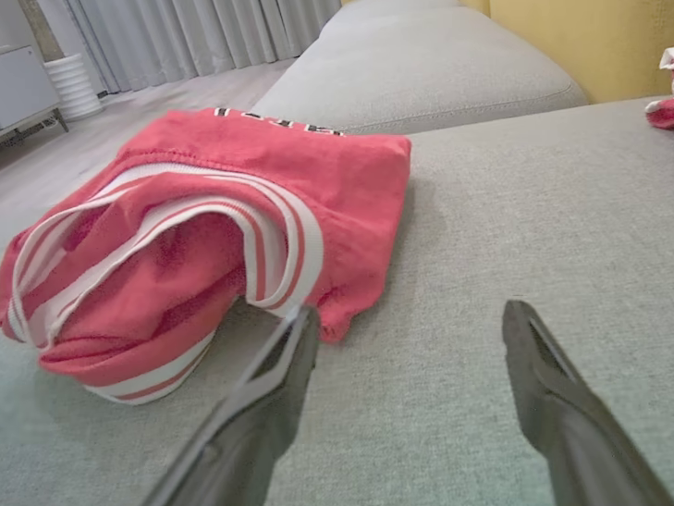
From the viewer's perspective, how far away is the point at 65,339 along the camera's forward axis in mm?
207

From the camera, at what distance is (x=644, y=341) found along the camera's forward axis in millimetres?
174

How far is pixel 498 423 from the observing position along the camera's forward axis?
16.4 centimetres

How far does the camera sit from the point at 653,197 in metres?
0.25

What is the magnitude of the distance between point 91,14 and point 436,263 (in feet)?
14.17

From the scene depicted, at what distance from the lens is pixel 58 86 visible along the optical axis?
3.16 metres

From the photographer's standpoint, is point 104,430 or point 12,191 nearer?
point 104,430

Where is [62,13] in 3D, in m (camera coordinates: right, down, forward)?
(-1.995, -1.751, 3.693)

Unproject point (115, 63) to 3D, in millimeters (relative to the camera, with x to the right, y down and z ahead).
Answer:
(-1702, -1466, 3876)

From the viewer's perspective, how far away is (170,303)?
195mm

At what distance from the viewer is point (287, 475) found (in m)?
0.17

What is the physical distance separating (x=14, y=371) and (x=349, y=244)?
0.20 meters

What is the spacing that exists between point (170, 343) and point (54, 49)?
370.3 cm

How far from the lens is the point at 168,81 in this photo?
3.90m

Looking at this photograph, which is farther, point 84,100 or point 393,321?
point 84,100

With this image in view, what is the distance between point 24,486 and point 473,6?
5.979 feet

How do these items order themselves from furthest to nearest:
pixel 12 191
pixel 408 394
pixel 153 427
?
pixel 12 191 > pixel 153 427 > pixel 408 394

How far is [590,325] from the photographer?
0.615 ft

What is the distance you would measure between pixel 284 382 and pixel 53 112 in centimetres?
347.0

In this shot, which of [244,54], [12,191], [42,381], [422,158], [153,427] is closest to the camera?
[153,427]

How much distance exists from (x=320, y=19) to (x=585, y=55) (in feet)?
10.68

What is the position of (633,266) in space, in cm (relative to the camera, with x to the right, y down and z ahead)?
(14.7, 0.6, 20.8)

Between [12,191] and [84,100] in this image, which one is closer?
[12,191]
